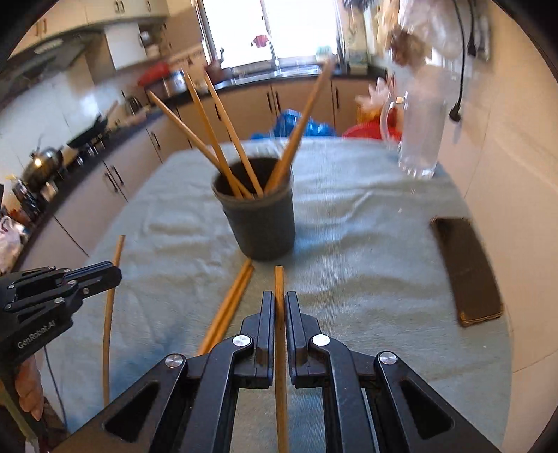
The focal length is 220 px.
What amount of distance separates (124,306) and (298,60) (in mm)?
1939

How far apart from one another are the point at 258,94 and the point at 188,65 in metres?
0.985

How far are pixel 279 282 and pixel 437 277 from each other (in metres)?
0.205

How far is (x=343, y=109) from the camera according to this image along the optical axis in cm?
117.1

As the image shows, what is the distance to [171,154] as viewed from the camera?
4.414ft

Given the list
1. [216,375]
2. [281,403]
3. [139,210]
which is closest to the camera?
[216,375]

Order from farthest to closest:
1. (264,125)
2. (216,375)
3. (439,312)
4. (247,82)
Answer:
1. (264,125)
2. (247,82)
3. (439,312)
4. (216,375)

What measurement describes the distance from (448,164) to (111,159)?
56.92 inches

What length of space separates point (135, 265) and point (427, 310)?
0.403 metres

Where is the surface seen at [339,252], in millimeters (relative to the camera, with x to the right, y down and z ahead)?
(73, 31, 253)

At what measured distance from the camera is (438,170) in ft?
1.144

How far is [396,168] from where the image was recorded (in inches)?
14.32

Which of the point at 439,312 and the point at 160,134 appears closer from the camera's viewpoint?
the point at 439,312

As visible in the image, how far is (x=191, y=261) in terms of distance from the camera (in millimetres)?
275

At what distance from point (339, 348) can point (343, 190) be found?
0.292 m

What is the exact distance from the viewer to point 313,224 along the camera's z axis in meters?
0.290

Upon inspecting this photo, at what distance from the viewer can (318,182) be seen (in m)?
0.357

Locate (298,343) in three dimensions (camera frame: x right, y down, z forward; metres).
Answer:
(0.008, 0.046, 0.076)

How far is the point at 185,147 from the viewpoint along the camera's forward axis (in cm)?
149.2

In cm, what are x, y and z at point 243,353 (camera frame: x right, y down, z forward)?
(-1.3, 4.7, 7.0)

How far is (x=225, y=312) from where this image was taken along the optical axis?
0.216 m

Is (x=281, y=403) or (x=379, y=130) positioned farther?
(x=379, y=130)

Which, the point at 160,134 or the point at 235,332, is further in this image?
the point at 160,134
